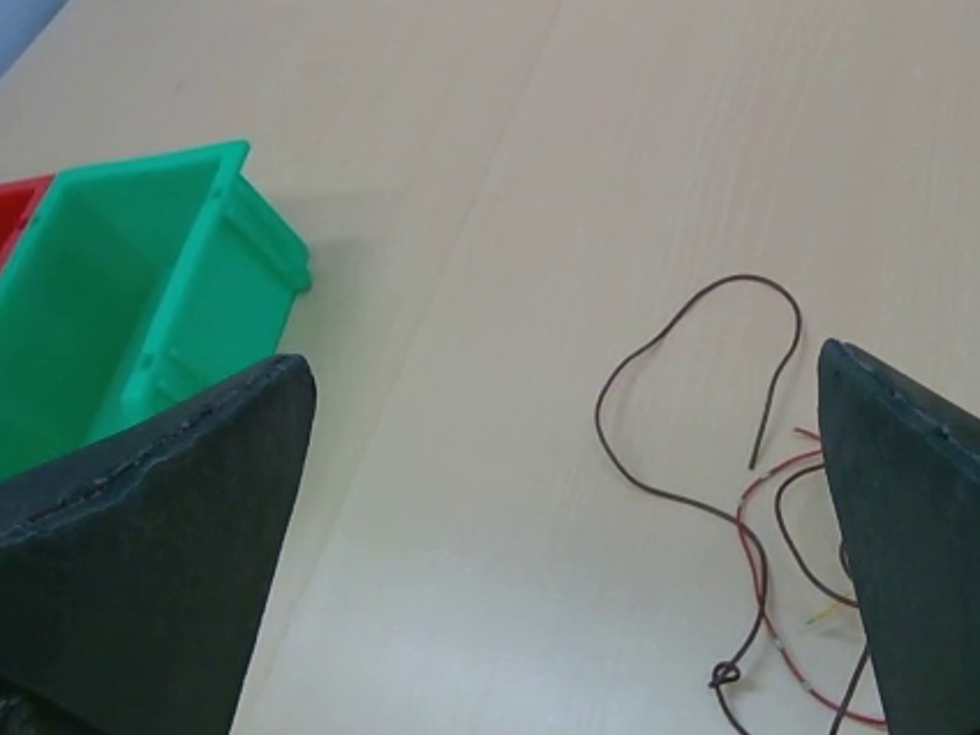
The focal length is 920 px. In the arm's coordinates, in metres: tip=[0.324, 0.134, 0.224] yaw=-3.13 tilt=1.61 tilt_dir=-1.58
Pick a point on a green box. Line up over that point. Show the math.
Green box: at (186, 273)
Spot straight below the gripper: (782, 715)
Offset right in the image ≈ -0.218 m
Offset up in the image ≈ 0.175 m
Image right, in the arm's axes = (cos(yaw), sin(yaw)) = (cos(-3.13), sin(-3.13)) = (-1.000, -0.012)
Image up, in the arm's axes = (-sin(yaw), cos(yaw)) = (0.012, -1.000)
Move = offset right × image right + offset up × image up = -0.218 × (-1.000, -0.012) + 0.175 × (0.012, -1.000) = (0.220, -0.172) m
Goal = tip + move = (0.324, 0.134) + (0.220, -0.172) = (0.544, -0.038) m
Length of the move = √(0.220² + (-0.172)²) = 0.279 m
Lined up before moving (within 0.02 m)? 0.279 ≥ 0.02, so no
